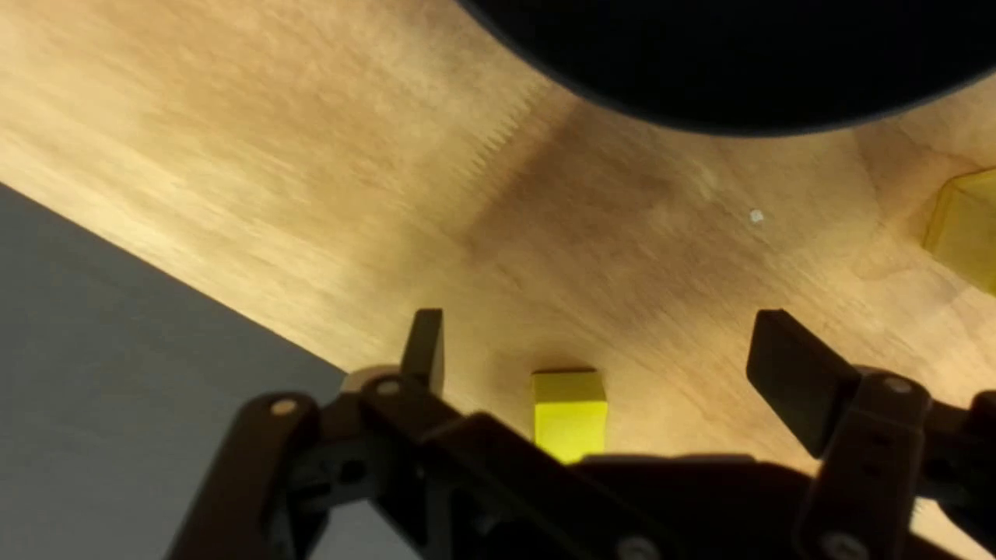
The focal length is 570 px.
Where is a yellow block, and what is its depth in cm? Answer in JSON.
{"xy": [570, 423], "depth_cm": 21.9}
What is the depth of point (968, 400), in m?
0.24
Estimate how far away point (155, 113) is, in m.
0.18
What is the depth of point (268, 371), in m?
0.23
